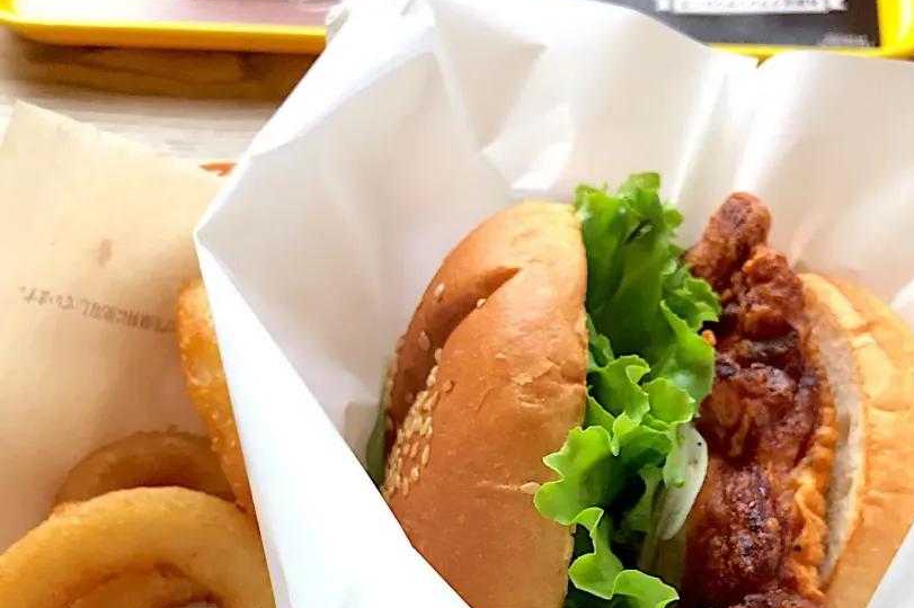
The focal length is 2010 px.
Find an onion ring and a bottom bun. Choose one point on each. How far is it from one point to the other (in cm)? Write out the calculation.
Onion ring: at (211, 385), depth ≈ 43.3 cm
Bottom bun: at (869, 456), depth ≈ 43.1 cm
Difference in the image plane ≈ 14.2 cm
Depth difference = 43.3 - 43.1 = 0.2 cm
Distance = √(difference in the image plane² + depth difference²) = √(14.2² + 0.2²) = 14.2 cm
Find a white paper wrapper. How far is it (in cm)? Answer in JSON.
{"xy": [710, 134], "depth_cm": 48.6}
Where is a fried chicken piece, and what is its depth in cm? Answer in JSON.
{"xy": [747, 509], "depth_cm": 42.4}
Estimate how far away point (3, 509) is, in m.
0.455
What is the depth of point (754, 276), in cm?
44.6
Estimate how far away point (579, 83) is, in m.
0.484
